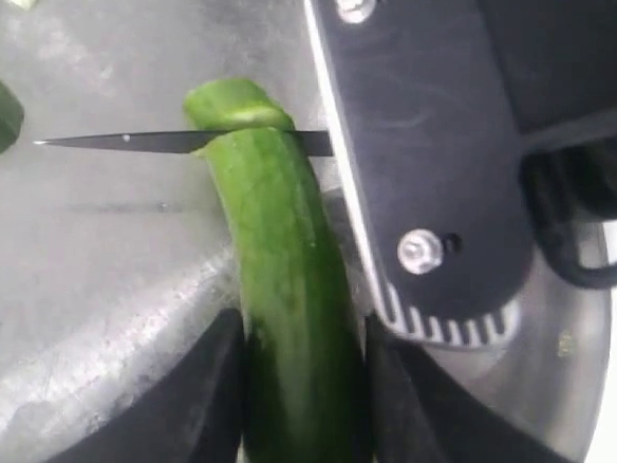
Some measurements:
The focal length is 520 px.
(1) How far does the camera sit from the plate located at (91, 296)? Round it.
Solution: about 15 centimeters
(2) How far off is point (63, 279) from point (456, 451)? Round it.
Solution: about 12 centimeters
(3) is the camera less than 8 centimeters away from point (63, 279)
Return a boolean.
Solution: false
